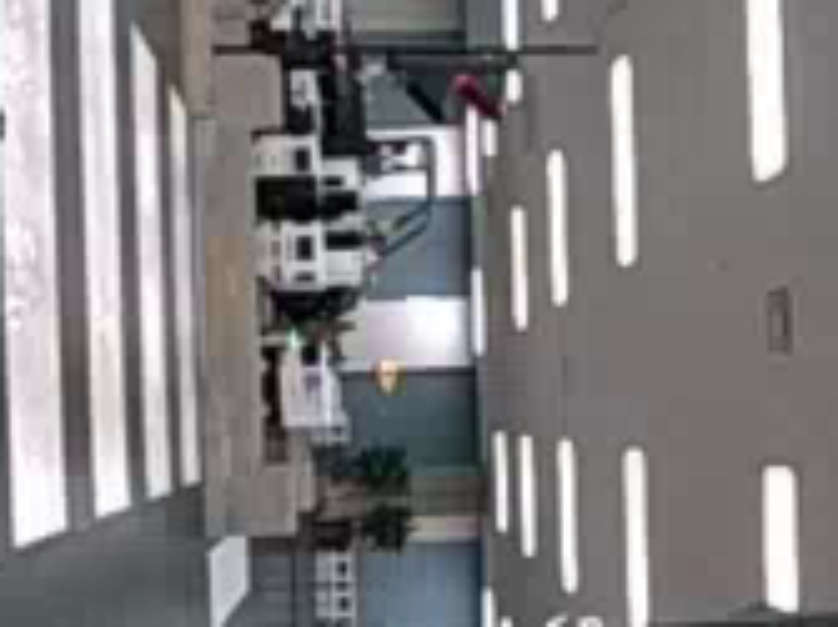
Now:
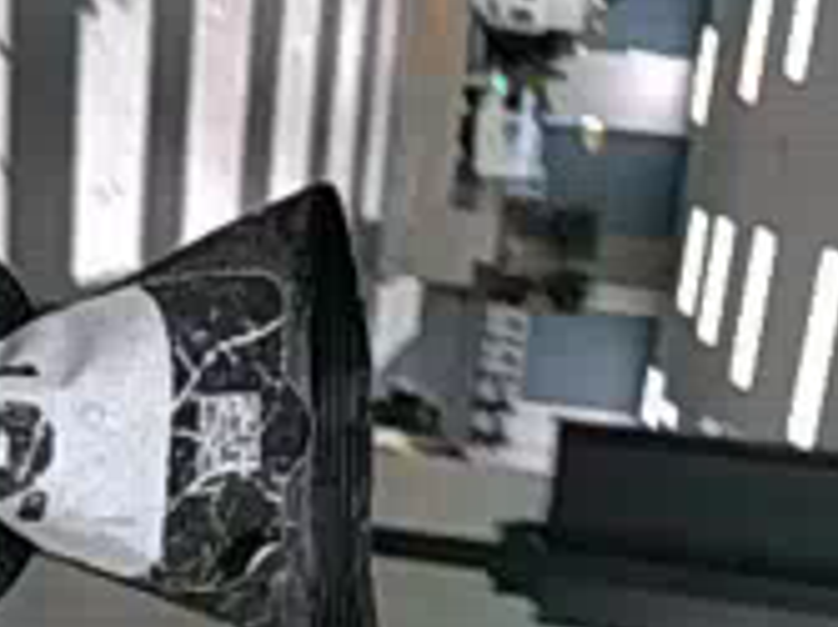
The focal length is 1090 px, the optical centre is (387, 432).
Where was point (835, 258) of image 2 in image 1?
[635, 456]
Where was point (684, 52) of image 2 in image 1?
[457, 292]
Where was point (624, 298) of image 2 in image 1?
[444, 526]
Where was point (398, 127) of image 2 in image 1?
[206, 392]
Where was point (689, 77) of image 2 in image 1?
[466, 313]
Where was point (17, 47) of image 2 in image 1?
out of view
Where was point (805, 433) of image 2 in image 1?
[643, 624]
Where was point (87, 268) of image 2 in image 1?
out of view
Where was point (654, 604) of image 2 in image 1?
out of view
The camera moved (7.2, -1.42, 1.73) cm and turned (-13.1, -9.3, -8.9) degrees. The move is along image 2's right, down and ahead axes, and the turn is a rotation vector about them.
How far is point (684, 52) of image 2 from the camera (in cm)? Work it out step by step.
Match in image 1: (457, 292)
Lens distortion: small
Corrected for the turn = (457, 292) rotated by (13.1, 9.3, 8.9) degrees = (691, 48)
Shift in x = 691 - 684 = 7 px, too small to triangulate
Estimated depth: about 1347.2 cm
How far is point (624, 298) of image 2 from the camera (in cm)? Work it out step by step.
Match in image 1: (444, 526)
Lens distortion: small
Corrected for the turn = (444, 526) rotated by (13.1, 9.3, 8.9) degrees = (629, 297)
Shift in x = 629 - 624 = 5 px, too small to triangulate
Estimated depth: about 1425.4 cm
